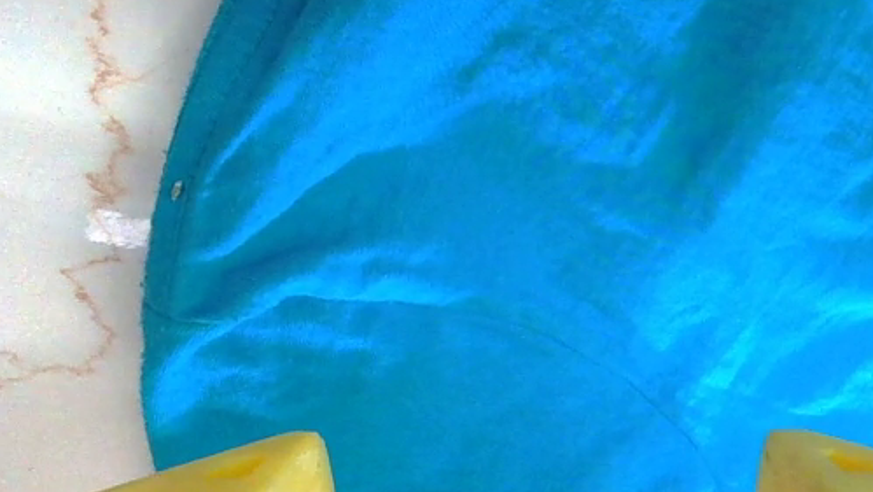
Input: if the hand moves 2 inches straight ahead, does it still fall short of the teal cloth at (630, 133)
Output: yep
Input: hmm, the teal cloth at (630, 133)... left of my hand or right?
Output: right
